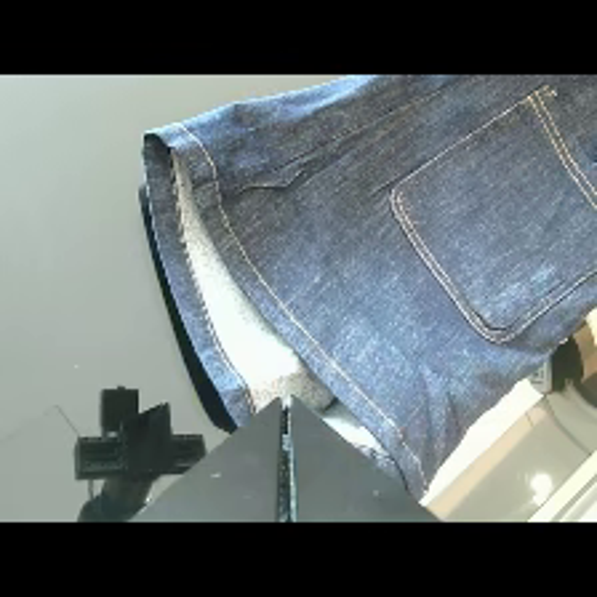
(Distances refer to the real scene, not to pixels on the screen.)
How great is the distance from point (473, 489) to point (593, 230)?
8.30 inches

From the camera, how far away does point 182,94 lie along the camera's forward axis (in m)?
0.423

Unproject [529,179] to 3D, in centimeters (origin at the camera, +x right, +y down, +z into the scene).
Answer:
(18.3, -9.4, 46.6)

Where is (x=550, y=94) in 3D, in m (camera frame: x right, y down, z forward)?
(0.203, -0.160, 0.477)

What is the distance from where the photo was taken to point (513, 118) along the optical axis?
1.537 feet

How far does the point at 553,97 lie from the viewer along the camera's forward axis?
0.478 meters

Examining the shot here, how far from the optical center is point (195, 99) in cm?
42.4

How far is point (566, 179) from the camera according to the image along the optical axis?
0.474 meters

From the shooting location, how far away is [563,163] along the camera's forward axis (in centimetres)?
47.5

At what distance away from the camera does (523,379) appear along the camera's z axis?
1.442 feet

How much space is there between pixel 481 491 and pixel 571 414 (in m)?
0.088

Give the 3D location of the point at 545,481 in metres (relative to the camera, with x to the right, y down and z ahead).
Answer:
(0.183, 0.118, 0.437)

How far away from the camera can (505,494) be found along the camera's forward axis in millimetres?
430

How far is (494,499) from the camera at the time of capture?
1.404 ft
